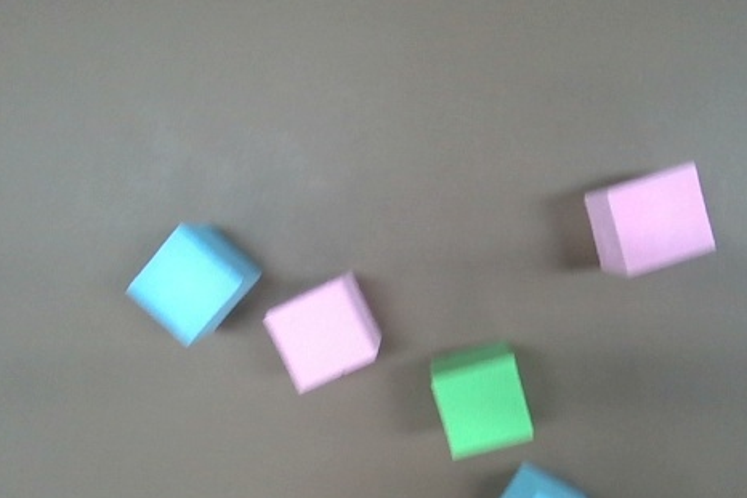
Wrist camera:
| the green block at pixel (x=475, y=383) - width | 6 centimeters |
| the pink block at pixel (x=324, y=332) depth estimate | 44 centimeters |
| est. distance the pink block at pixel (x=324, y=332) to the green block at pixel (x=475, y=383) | 11 centimeters |
